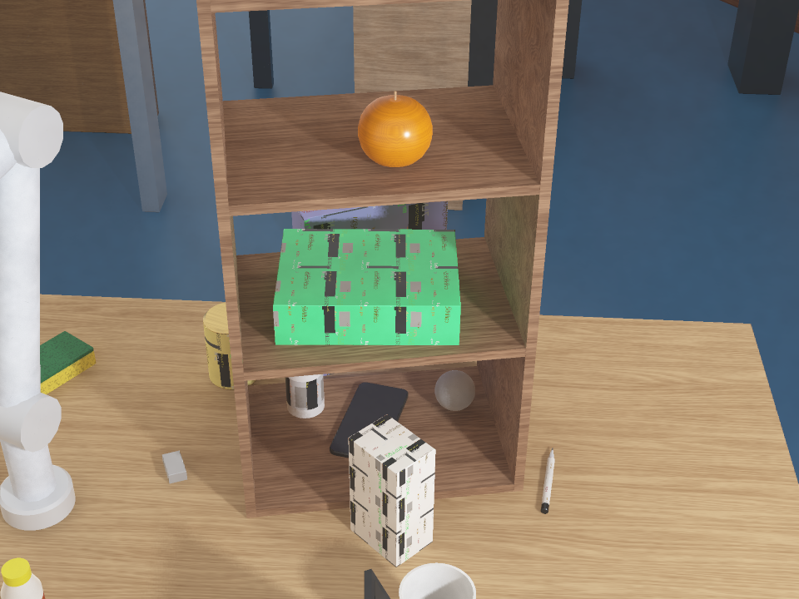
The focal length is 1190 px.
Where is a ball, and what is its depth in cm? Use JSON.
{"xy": [454, 390], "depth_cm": 163.7}
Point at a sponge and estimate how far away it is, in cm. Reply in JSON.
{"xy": [63, 360], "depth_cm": 173.0}
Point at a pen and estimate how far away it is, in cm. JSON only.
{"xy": [548, 483], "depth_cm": 156.1}
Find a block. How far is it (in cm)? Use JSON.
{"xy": [174, 467], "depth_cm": 157.4}
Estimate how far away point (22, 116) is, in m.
1.26
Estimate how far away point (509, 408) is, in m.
1.54
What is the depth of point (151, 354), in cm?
179.2
